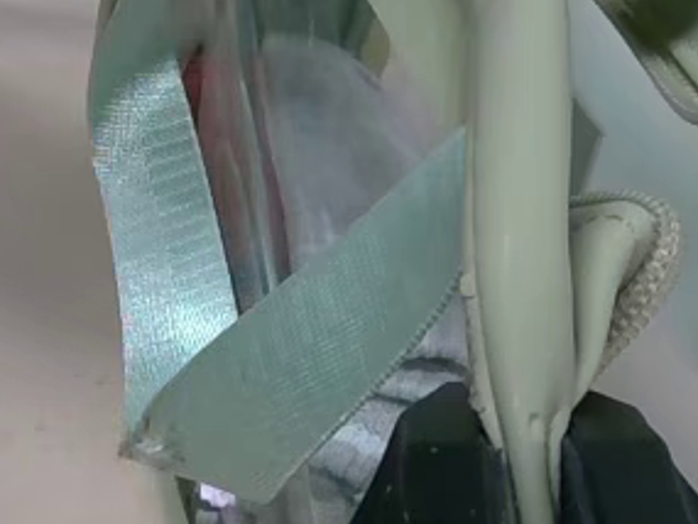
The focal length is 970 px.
Prompt: Please report the distance between the lens and the surface at (x=476, y=192). [centimetres]
Response: 9.0 cm

Prompt: What's the distance from my viewpoint to the surface at (x=459, y=35) (centimetres)?
Response: 12.2 cm

Prompt: What's the range from the camera to the surface at (x=510, y=138) (centimetres)?
Response: 9.1 cm

Prompt: Is the surface at (x=373, y=292) nearer than 20 cm to the camera or not? Return a boolean.
Response: true

